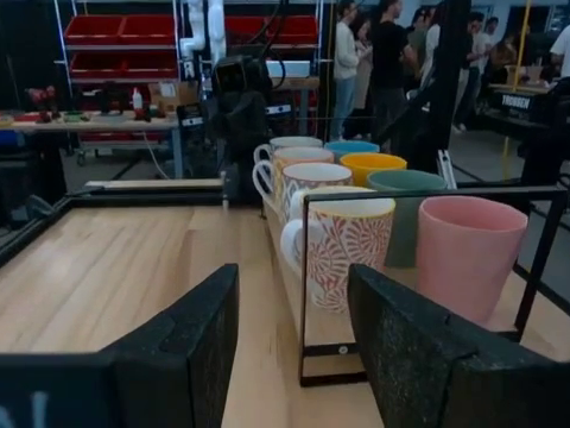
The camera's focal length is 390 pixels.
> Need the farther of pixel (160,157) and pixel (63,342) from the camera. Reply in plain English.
Comparing pixel (63,342) and pixel (160,157), the more distant object is pixel (160,157).
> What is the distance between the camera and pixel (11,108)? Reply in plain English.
In camera coordinates, pixel (11,108) has a depth of 3.85 metres.
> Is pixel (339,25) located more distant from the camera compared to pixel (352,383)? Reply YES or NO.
YES
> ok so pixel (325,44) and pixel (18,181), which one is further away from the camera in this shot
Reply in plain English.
Ranking pixel (325,44) and pixel (18,181) by depth, the farther comes out as pixel (325,44).
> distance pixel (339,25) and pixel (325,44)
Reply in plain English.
Taking depth into account, pixel (339,25) and pixel (325,44) are 0.22 metres apart.
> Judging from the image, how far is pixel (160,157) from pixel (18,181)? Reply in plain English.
The direct distance between pixel (160,157) and pixel (18,181) works out to 1.37 metres.
